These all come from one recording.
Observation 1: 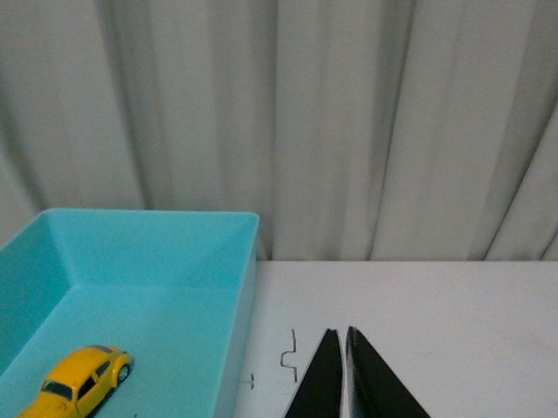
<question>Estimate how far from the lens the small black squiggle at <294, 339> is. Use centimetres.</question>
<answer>Roughly 45.3 cm</answer>
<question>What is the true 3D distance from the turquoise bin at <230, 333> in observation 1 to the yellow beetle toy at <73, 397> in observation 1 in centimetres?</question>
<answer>Roughly 14.0 cm</answer>
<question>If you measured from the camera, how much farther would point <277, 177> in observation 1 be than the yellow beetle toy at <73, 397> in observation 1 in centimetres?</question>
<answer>Roughly 16.7 cm</answer>
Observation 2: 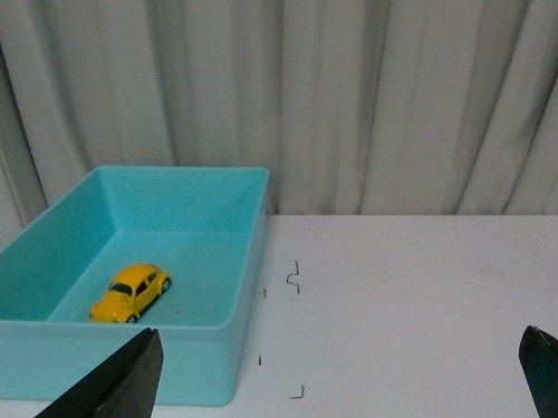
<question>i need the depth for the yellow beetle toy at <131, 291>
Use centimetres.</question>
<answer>Roughly 44.9 cm</answer>
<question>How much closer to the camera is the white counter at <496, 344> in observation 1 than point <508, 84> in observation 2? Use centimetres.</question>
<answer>11.4 cm</answer>
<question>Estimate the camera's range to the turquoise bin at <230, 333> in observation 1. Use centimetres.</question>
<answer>Roughly 31.5 cm</answer>
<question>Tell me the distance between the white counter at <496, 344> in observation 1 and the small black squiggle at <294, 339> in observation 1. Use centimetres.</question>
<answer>Roughly 20.9 cm</answer>
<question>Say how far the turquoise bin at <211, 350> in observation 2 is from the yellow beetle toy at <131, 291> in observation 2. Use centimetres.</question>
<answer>Roughly 15.5 cm</answer>
